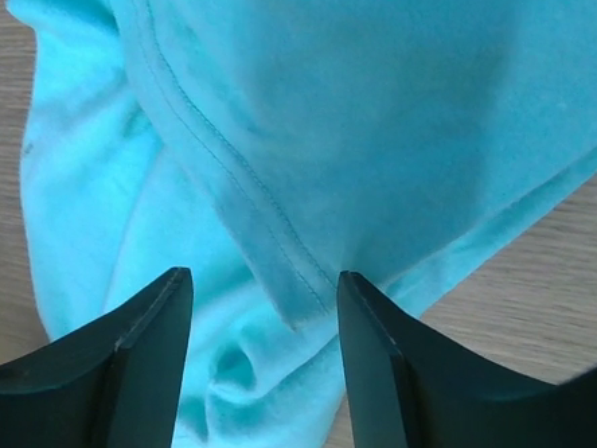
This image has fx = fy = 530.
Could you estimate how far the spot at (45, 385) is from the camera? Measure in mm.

62 millimetres

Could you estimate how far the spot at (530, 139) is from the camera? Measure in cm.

12.6 centimetres

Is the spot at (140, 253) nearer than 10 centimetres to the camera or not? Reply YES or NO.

NO

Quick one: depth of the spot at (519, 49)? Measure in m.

0.118 metres

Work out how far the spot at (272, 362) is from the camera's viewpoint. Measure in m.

0.185 metres

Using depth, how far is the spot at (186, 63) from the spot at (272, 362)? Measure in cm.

10.4 centimetres

